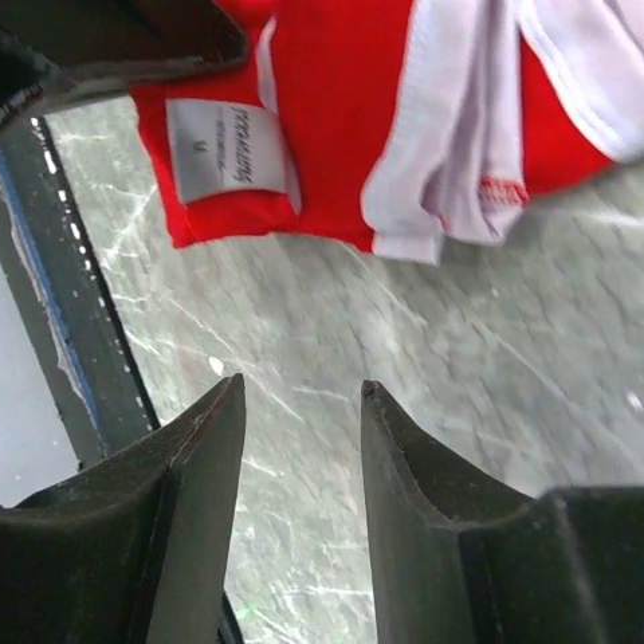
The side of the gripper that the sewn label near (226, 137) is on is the left.
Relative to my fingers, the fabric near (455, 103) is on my right.
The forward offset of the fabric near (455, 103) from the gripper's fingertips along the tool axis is 4.8 centimetres.
